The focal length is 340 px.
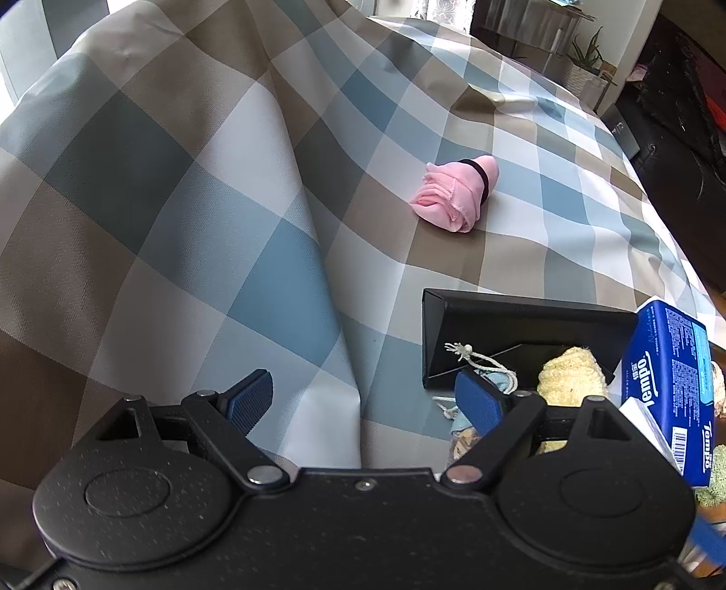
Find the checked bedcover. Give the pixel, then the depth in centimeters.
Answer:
(227,227), 17.0 centimeters

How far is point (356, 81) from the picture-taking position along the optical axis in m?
0.297

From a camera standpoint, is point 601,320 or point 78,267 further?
point 601,320

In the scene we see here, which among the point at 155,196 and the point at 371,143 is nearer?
the point at 155,196

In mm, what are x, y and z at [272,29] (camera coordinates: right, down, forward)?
(-73, -208, 196)

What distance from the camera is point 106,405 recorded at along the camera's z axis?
11.6 cm

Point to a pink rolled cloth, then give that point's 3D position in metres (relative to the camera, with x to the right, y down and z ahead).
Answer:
[453,195], at (0.069, -0.080, 0.254)

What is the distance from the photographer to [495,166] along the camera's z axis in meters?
0.279

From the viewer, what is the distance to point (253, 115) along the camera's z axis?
168 mm

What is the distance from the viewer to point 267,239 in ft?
0.586

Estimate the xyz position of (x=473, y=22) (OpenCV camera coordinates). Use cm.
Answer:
(26.4, -67.1, 59.5)

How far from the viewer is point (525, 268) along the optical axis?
27.2 centimetres

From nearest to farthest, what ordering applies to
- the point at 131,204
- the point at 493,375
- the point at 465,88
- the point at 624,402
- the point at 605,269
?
the point at 131,204 → the point at 493,375 → the point at 624,402 → the point at 605,269 → the point at 465,88

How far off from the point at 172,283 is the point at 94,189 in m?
0.064

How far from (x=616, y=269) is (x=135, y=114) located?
420 mm

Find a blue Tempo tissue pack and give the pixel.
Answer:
(667, 385)

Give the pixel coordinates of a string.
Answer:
[467, 351]

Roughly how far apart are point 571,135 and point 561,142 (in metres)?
0.056

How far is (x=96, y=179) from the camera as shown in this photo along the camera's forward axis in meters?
0.108

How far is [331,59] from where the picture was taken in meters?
0.269

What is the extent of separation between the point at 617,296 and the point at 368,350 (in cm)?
25.7

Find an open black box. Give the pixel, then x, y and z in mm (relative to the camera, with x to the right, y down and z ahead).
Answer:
(522, 336), at (98, 25, 196)
